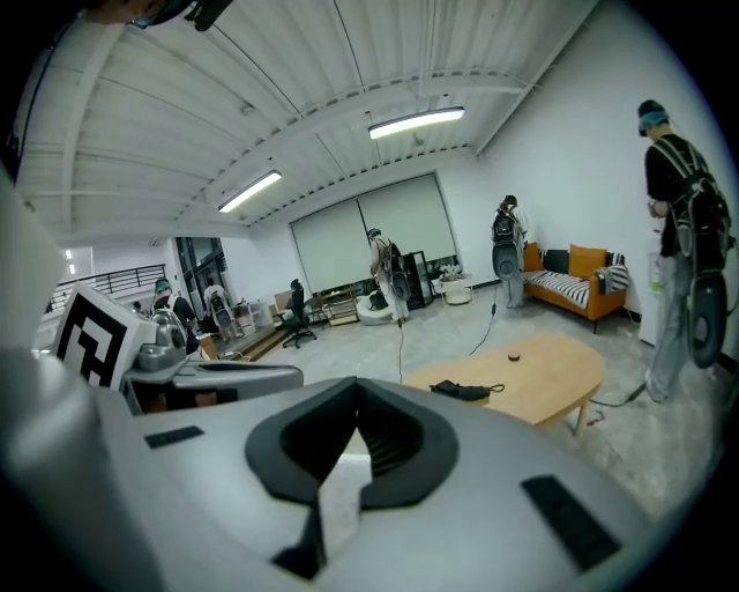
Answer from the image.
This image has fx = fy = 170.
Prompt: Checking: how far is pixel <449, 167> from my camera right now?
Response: about 2822 millimeters

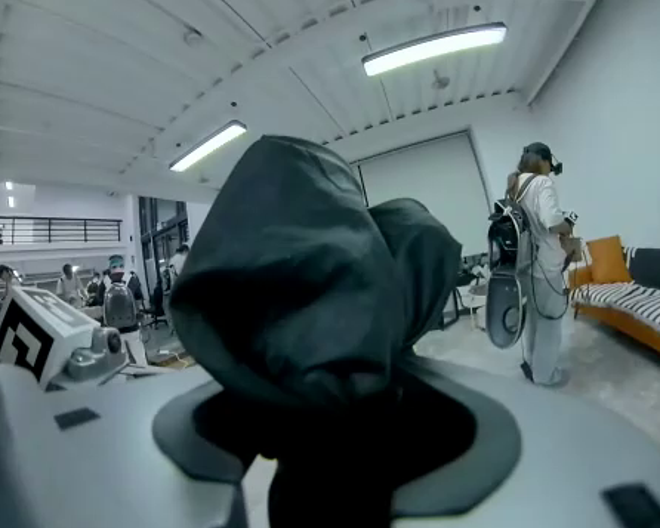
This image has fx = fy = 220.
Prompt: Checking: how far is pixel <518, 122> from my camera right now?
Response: about 2148 millimeters

